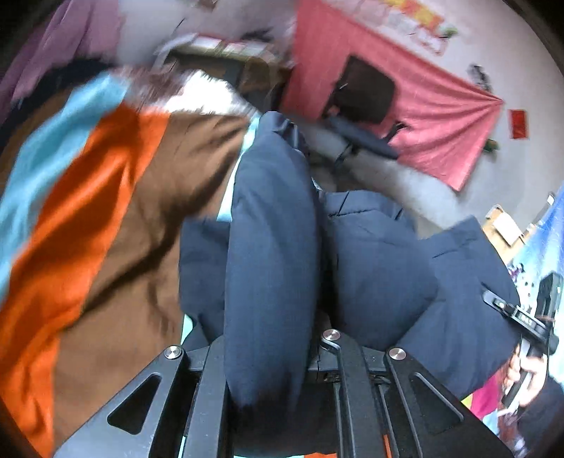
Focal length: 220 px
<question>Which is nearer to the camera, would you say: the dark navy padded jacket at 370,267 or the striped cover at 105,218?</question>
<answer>Pretty sure it's the dark navy padded jacket.</answer>
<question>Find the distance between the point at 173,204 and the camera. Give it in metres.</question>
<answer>About 0.334 meters.</answer>
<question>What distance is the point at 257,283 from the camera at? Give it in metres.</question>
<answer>Approximately 0.076 meters.</answer>
